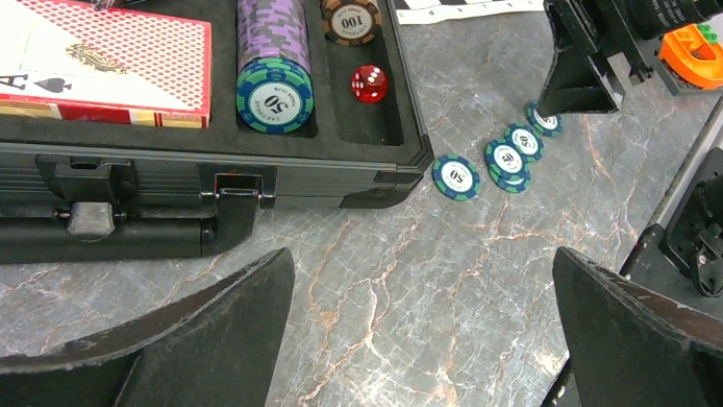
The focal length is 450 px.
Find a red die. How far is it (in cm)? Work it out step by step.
Position in the image: (369, 84)
Opposite edges: (351, 84), (388, 84)
Apparent size = 388 − 351 = 37 px
Physical size ≈ 2.4 cm
Distance from the camera = focal length × physical size / apparent size = 450 × 2.4 / 37 = 29.2 cm
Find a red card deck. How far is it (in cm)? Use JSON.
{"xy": [85, 68], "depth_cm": 19.9}
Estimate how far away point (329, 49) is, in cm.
31.0
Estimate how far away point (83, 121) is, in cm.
19.5
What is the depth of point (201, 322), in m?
0.088
